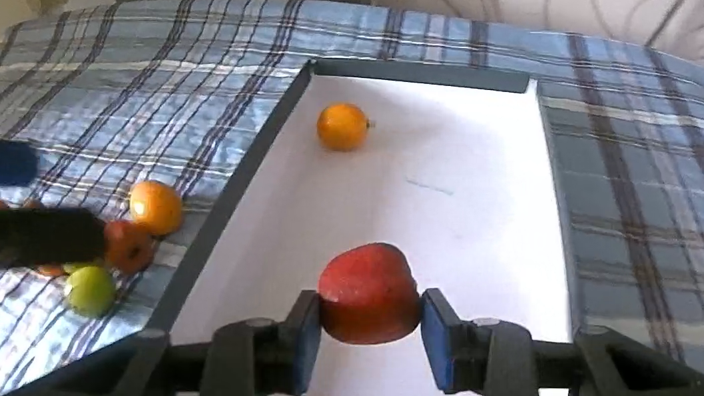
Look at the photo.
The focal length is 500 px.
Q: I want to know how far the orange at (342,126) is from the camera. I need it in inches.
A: Estimated at 13.1 inches.
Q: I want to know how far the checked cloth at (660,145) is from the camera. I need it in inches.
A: Estimated at 13.7 inches.
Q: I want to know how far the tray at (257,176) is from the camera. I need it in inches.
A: Estimated at 11.3 inches.
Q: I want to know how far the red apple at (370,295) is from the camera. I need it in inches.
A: Estimated at 5.5 inches.
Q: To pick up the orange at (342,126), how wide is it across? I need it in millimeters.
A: I'd estimate 35 millimeters.
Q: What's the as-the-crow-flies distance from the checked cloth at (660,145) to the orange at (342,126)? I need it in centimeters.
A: Estimated: 25.3 centimeters.
